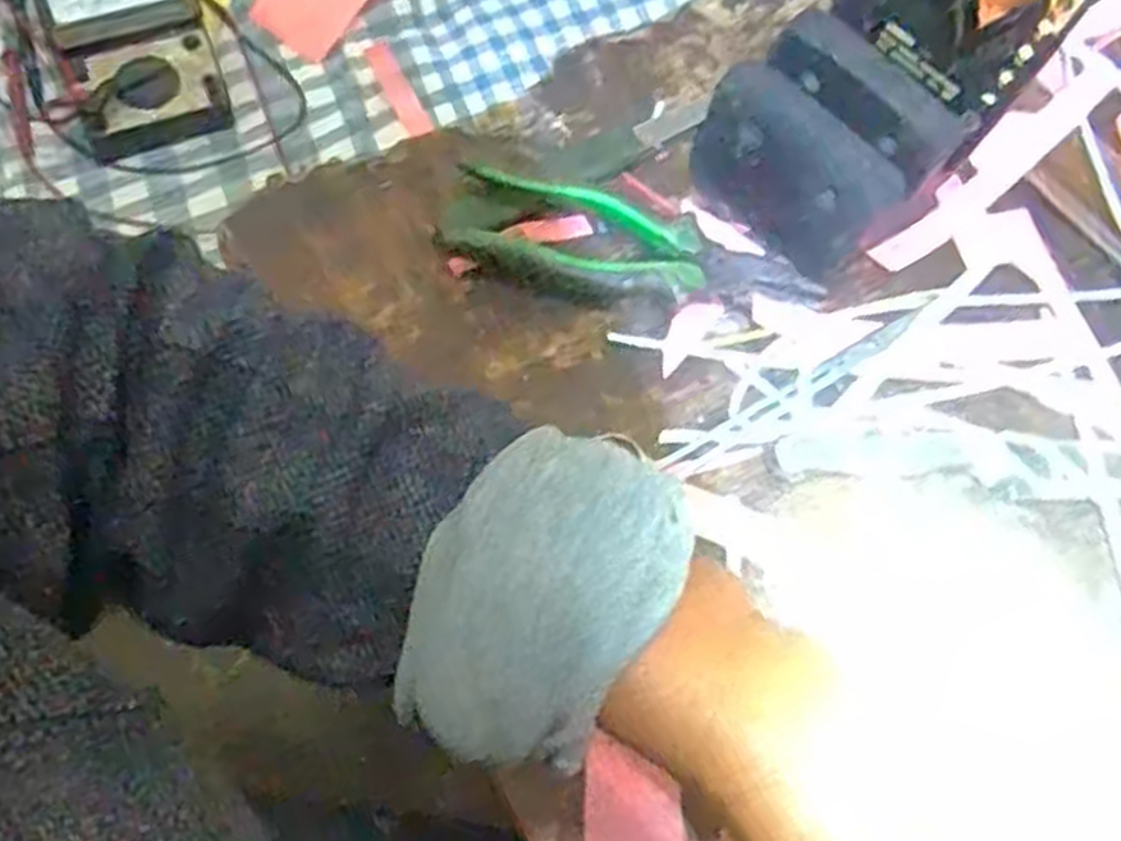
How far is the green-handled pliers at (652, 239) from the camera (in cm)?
52.4
